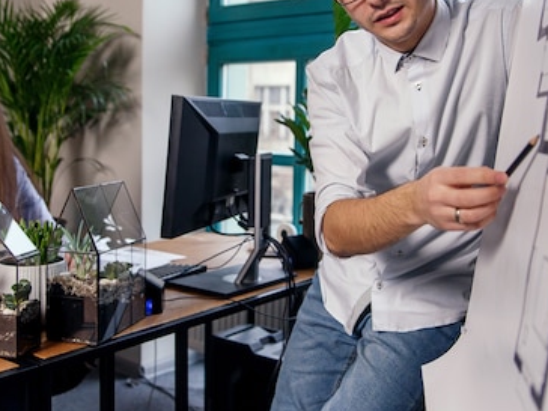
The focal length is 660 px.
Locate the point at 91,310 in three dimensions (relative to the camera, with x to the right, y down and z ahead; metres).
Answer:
(-0.37, 0.21, 1.36)

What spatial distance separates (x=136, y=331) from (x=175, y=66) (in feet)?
6.73

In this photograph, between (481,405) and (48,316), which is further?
(48,316)

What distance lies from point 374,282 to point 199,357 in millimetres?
2346

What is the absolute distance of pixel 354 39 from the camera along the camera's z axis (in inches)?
52.9

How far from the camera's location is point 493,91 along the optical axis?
1.17 meters

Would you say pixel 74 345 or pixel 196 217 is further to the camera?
pixel 196 217

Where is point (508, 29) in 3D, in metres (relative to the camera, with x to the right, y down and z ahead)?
(0.42, -0.31, 1.18)

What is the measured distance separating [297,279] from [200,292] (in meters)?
0.33

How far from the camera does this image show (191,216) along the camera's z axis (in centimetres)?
174

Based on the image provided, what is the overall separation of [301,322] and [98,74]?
2262 millimetres

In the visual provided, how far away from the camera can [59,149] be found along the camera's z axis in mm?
3395

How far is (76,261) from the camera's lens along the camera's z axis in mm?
1381

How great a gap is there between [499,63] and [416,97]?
0.51 ft

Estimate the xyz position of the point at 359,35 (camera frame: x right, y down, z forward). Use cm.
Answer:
(18, -35, 135)

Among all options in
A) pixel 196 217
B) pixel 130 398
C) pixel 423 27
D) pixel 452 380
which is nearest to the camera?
pixel 452 380

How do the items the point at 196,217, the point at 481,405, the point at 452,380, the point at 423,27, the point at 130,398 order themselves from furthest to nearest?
1. the point at 130,398
2. the point at 196,217
3. the point at 423,27
4. the point at 452,380
5. the point at 481,405

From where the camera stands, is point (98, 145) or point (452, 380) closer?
point (452, 380)

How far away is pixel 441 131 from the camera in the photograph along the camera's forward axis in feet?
3.90

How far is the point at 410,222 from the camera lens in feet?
2.70

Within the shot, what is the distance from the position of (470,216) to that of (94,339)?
3.11 ft

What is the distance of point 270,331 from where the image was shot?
7.88 feet

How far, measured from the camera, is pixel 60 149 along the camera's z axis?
11.5 ft
